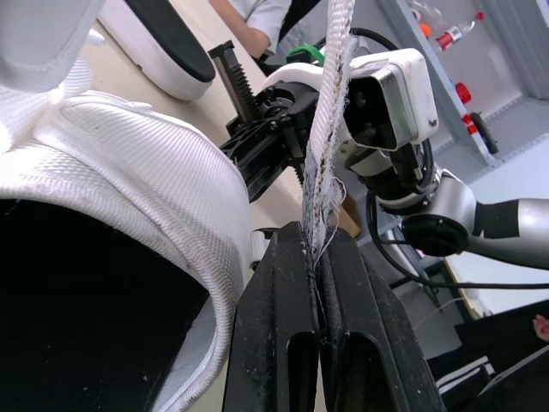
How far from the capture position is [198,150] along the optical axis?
0.420 ft

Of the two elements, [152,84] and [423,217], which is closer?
[152,84]

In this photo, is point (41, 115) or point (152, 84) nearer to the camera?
point (41, 115)

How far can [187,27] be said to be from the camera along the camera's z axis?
0.288 meters

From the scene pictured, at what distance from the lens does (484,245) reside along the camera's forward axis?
0.324m

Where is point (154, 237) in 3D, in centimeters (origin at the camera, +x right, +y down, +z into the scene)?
(-2.5, 0.6, 7.0)

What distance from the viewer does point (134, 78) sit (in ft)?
0.767

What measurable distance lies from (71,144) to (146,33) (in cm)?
19.6

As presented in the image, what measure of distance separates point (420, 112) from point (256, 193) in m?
0.090

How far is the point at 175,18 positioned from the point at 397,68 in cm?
20.8

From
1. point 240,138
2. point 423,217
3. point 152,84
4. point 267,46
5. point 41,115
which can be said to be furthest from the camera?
point 267,46

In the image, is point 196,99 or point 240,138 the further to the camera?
point 196,99

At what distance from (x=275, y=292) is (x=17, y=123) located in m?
0.066

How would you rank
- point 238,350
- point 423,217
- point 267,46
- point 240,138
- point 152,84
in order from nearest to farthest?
1. point 238,350
2. point 240,138
3. point 152,84
4. point 423,217
5. point 267,46

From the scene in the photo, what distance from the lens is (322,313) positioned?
0.066 m

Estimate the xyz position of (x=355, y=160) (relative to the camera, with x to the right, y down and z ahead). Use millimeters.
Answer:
(67, -40, 285)

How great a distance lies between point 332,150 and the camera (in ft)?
0.242

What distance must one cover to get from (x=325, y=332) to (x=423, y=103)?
136 mm

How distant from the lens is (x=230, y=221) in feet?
0.314

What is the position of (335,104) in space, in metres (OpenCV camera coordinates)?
(0.013, -0.022, 0.071)

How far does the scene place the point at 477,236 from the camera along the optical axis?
1.063 ft

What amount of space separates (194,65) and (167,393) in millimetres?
231

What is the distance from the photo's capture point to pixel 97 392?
8.6 centimetres
